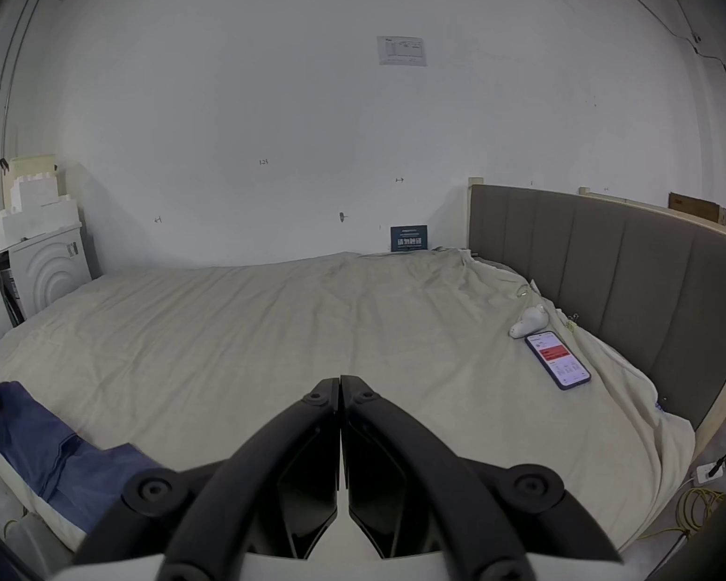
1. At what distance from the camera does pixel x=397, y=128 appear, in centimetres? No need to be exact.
About 102 centimetres.
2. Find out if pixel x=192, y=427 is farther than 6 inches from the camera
Yep.
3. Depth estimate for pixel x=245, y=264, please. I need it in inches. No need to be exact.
About 48 inches.
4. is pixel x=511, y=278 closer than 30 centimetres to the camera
Nope.
